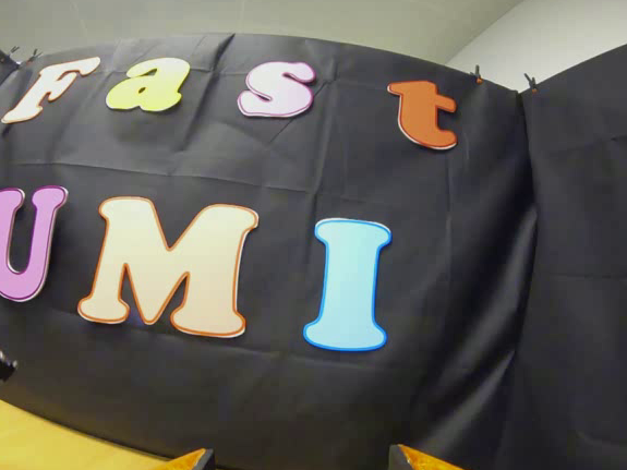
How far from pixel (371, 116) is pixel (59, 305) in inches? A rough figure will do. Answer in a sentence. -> The actual distance between pixel (59, 305) and pixel (371, 116) is close to 35 inches.
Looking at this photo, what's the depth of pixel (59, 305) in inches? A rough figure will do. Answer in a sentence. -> The camera sees pixel (59, 305) at a depth of 23 inches.
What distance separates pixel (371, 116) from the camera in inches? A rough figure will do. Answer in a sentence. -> The distance between the lens and pixel (371, 116) is 34 inches.
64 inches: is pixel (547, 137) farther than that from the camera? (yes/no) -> no
